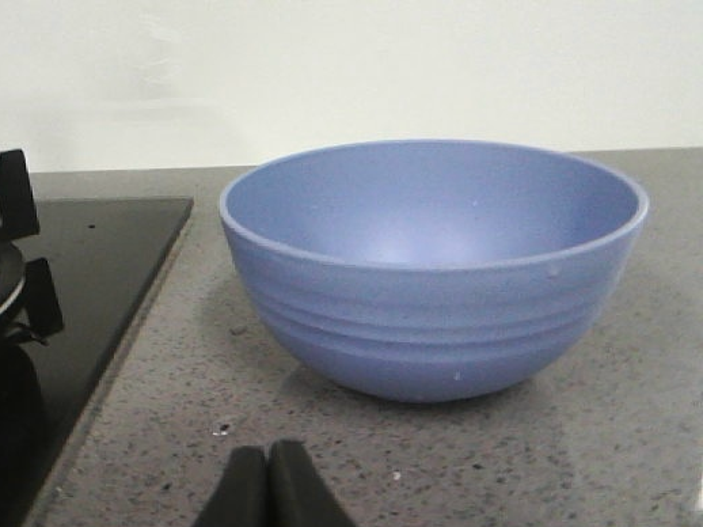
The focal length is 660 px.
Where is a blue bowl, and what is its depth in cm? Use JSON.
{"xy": [424, 270], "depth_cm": 18.2}
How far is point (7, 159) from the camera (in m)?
0.368
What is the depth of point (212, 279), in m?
0.367
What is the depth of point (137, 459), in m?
0.233
